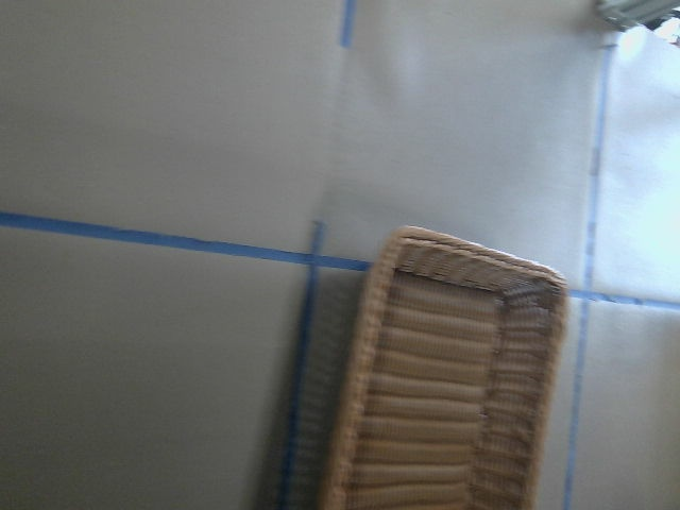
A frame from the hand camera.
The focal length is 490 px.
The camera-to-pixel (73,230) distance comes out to 376 mm.
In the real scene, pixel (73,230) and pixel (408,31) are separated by 368 mm, point to point.
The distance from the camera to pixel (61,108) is 392 mm.
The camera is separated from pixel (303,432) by 473 mm.
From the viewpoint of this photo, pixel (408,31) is 506 mm away.
